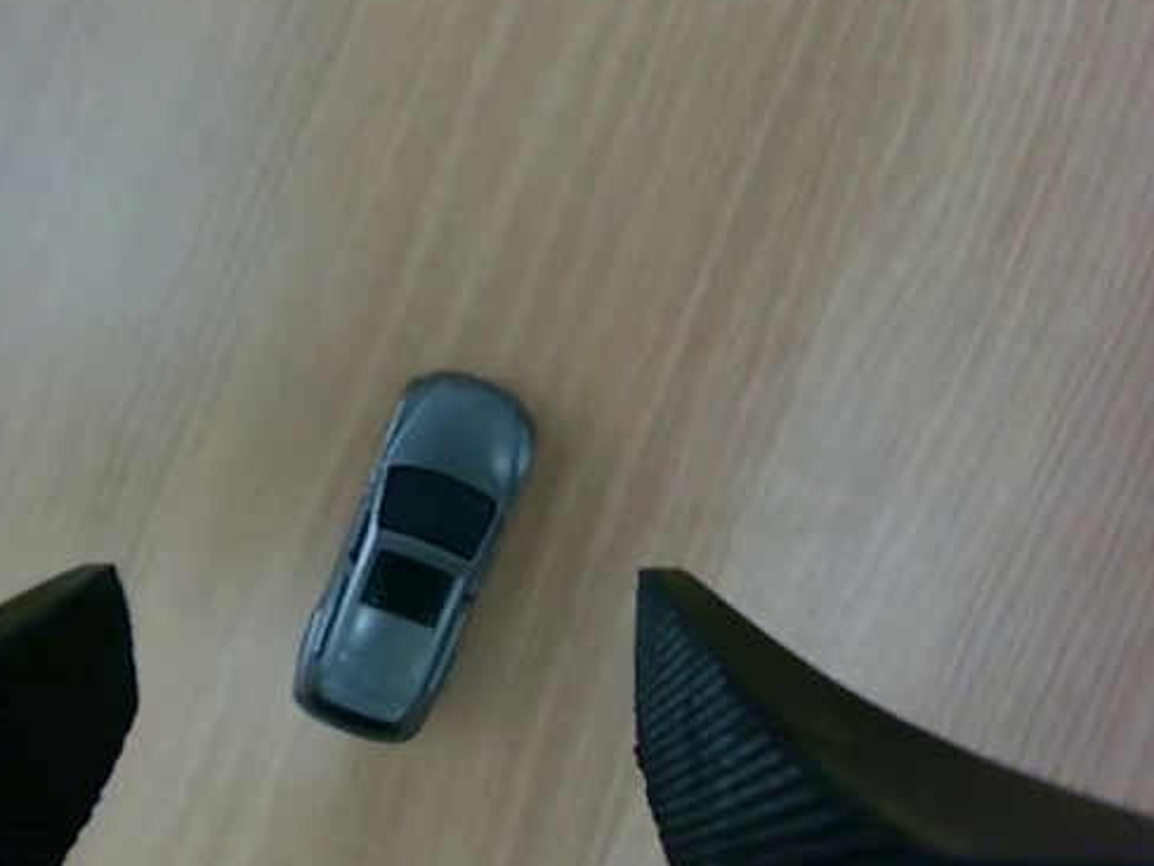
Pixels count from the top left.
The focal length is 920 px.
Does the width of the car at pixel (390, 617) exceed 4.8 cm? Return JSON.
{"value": false}

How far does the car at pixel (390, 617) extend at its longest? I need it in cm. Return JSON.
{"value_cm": 6.8}

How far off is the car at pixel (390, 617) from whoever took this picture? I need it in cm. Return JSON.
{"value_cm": 15.7}

